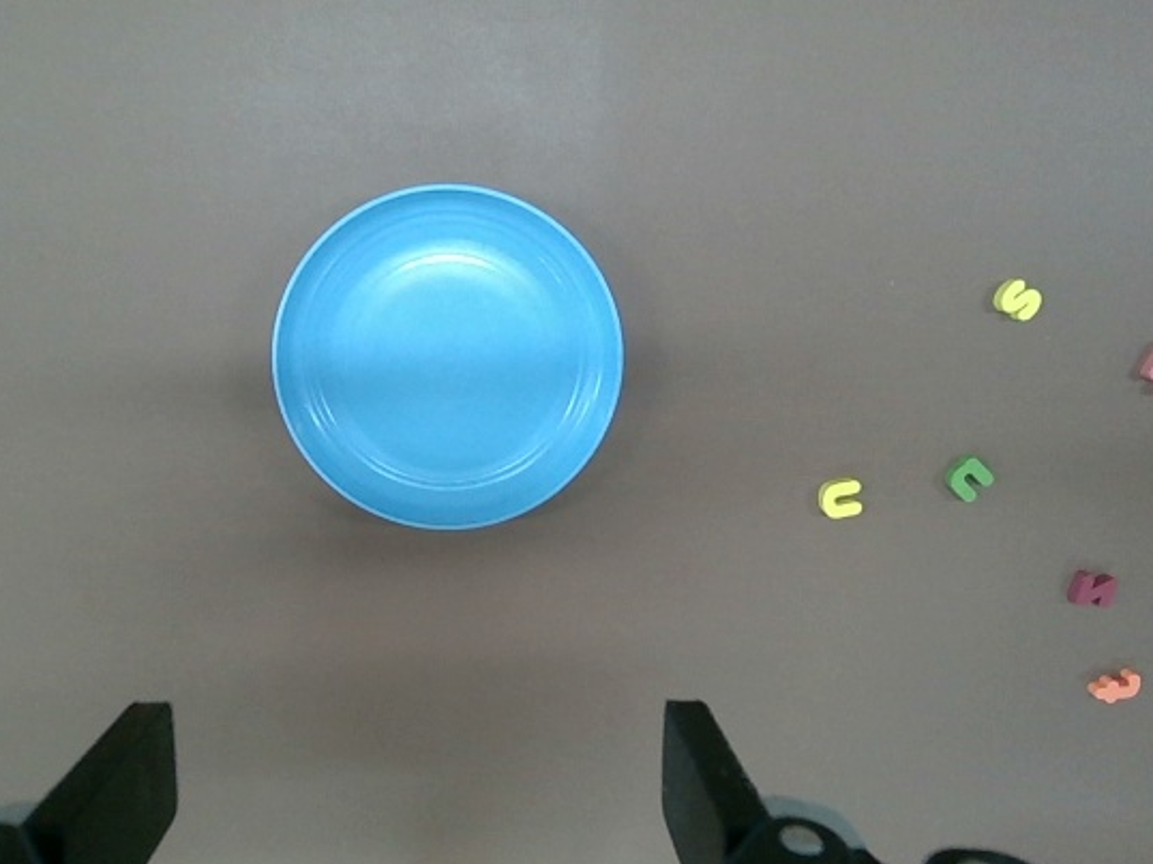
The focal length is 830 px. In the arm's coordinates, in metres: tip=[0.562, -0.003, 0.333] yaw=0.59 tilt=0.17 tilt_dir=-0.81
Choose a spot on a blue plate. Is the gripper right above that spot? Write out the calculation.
Blue plate: pixel (451, 348)
Spot straight below the gripper: (438, 368)
Offset right in the image ~ 0.006 m
Offset up in the image ~ 0.011 m
Image right, in the arm's axes = (cos(yaw), sin(yaw)) = (cos(0.59), sin(0.59)) = (0.831, 0.556)
Image up, in the arm's axes = (-sin(yaw), cos(yaw)) = (-0.556, 0.831)
Move = offset right * image right + offset up * image up = 0.006 * (0.831, 0.556) + 0.011 * (-0.556, 0.831) = (-0.001, 0.012) m
New position = tip + move = (0.562, -0.003) + (-0.001, 0.012) = (0.561, 0.009) m
Length of the move = sqrt((-0.001)**2 + 0.012**2) = 0.012 m
Lined up (within 0.02 m)? 0.012 < 0.02, so yes
